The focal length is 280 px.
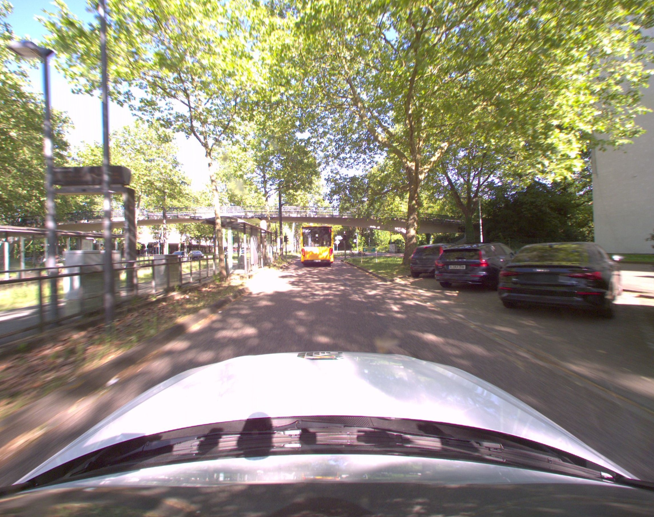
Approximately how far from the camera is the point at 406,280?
11.7 metres

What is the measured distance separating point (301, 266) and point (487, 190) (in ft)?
70.9

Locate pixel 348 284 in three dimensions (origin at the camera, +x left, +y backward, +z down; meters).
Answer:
(-0.80, -11.17, 1.03)

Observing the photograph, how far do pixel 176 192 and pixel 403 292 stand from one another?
2680 cm

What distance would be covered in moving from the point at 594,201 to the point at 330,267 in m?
17.4

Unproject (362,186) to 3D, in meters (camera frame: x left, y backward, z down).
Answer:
(-3.07, -24.24, -6.21)

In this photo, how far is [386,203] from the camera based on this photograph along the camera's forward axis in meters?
23.6

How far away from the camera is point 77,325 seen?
175 inches

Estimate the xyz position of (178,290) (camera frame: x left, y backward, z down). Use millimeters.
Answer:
(4306, -7910, 910)

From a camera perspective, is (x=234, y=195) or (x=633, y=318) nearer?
(x=633, y=318)

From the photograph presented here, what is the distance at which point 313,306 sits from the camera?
718cm

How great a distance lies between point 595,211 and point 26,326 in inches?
1023

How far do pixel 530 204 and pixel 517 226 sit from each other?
9.72 ft

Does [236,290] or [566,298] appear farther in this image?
[236,290]

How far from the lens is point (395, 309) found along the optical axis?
6.67m

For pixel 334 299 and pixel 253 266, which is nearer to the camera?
pixel 334 299

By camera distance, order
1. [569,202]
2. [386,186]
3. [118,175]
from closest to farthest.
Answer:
1. [118,175]
2. [386,186]
3. [569,202]

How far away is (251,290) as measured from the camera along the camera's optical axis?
10.0m

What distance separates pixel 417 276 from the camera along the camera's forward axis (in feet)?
41.2

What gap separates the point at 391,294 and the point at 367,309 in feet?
7.54

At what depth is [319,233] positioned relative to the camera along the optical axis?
2092 cm

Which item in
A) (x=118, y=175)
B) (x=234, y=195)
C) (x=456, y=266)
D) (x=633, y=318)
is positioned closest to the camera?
(x=633, y=318)

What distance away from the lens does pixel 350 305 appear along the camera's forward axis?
24.0 ft
